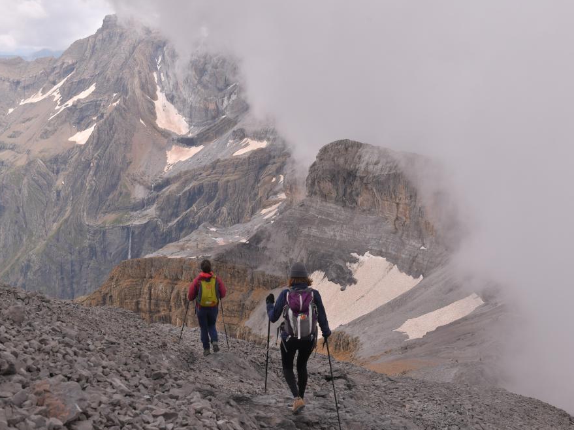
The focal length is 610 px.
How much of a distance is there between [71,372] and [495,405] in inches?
621

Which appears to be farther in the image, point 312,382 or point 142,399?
point 312,382

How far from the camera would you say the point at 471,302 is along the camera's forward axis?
58.4 metres

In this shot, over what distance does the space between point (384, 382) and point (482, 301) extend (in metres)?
41.1

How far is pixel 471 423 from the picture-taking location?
16031mm

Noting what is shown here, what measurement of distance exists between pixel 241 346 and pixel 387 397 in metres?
5.41

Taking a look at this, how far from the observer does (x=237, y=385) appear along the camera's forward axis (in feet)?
45.3

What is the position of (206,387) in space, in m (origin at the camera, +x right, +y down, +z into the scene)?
(-1.58, 3.36, 11.82)

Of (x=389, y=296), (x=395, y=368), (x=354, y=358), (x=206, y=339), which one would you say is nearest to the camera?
(x=206, y=339)

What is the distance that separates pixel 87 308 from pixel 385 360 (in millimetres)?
31744

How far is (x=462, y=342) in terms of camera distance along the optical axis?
148ft

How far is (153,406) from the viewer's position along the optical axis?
9.31 metres

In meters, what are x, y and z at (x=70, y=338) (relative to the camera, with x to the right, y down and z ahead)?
(-4.19, 2.39, 11.71)

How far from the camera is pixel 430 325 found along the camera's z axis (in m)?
57.0

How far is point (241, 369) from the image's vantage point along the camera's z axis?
15707mm

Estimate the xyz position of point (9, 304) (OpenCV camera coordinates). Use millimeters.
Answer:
(-5671, 1831, 12326)

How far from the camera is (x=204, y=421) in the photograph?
9.46 meters

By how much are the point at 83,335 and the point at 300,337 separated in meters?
4.42

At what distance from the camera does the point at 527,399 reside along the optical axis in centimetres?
2414

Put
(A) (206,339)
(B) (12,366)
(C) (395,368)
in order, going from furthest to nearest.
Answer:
(C) (395,368) > (A) (206,339) > (B) (12,366)

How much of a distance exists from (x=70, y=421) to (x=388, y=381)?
13.5 metres

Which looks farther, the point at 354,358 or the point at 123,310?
the point at 354,358
